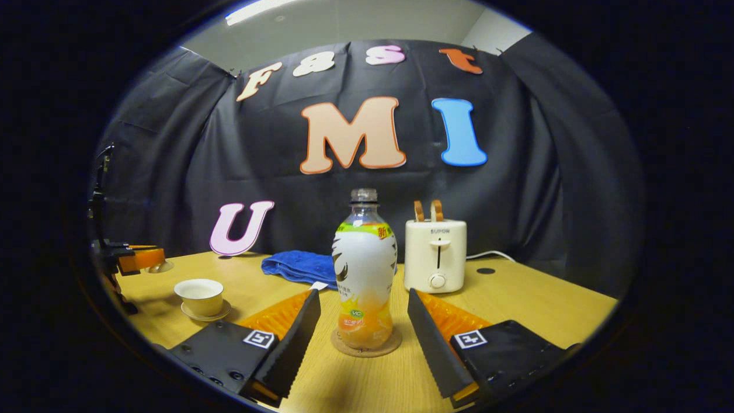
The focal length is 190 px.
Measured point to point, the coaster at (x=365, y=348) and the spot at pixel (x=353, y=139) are 0.65m apart.
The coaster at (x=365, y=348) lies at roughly 0.17m from the camera.
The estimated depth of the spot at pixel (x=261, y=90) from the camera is 0.66m.
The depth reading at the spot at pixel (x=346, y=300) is 0.17m.
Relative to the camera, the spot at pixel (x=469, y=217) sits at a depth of 0.56m.
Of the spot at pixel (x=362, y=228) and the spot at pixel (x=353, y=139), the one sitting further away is the spot at pixel (x=353, y=139).
